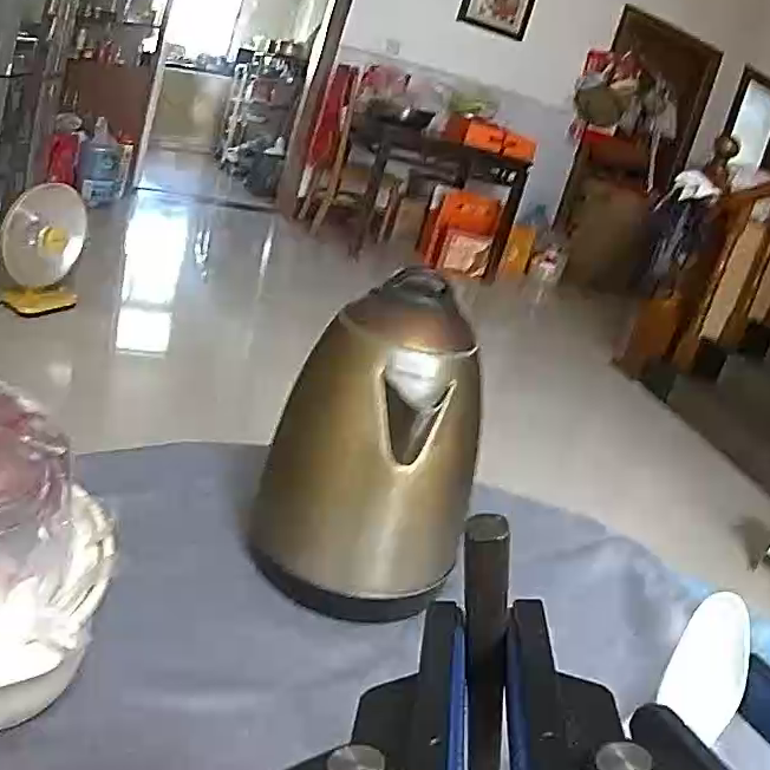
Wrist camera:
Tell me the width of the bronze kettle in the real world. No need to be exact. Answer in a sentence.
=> In reality, the bronze kettle is 14 centimeters wide.
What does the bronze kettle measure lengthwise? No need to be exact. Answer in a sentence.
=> The length of the bronze kettle is about 25 centimeters.
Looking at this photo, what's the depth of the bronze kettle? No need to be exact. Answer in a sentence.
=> The camera is separated from the bronze kettle by 47 centimeters.
